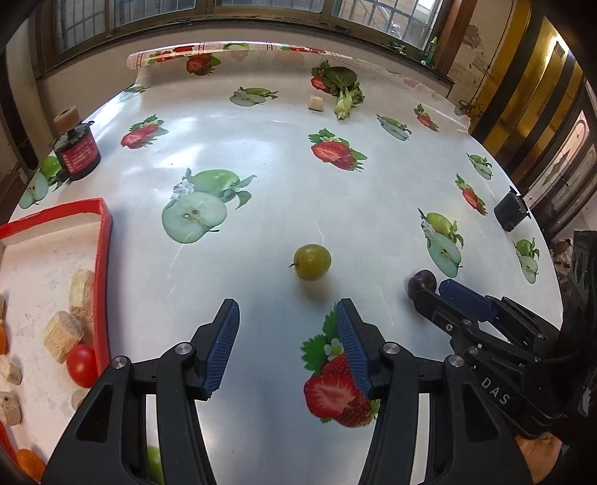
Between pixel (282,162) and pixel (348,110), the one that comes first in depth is pixel (282,162).
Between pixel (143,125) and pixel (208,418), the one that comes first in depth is pixel (208,418).
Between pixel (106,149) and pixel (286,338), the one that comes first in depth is pixel (286,338).
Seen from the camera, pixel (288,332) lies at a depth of 0.154 m.
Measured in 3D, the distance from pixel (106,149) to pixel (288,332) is 0.327 m.
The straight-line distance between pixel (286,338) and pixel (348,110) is 0.360 m.
